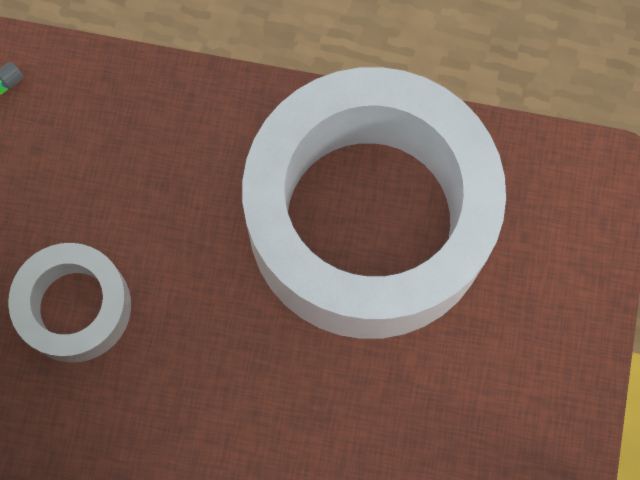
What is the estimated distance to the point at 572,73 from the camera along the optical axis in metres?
1.357

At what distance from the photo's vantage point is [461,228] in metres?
0.464

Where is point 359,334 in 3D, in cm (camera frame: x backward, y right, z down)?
(-49.1, 1.8, 4.2)

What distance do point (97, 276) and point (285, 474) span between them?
12.0 cm

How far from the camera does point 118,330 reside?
49.0 cm

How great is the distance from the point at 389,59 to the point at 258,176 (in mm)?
920

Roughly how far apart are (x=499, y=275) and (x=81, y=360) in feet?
0.634

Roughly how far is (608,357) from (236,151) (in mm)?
196

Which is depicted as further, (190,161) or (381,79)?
(190,161)

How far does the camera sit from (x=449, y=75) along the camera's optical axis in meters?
1.356

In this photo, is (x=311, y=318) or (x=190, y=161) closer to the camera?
(x=311, y=318)

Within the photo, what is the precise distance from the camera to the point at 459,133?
474 millimetres

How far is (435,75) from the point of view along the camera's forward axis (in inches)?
53.37

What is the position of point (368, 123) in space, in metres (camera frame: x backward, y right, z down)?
(-0.498, 0.022, -0.053)

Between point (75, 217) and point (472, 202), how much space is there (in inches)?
7.26

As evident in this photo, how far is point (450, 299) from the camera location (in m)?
0.465

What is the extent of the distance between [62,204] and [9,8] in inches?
37.05

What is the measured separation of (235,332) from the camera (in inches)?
19.71

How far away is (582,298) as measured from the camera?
1.658 ft

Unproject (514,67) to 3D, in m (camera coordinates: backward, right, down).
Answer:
(-1.359, 0.239, -0.212)
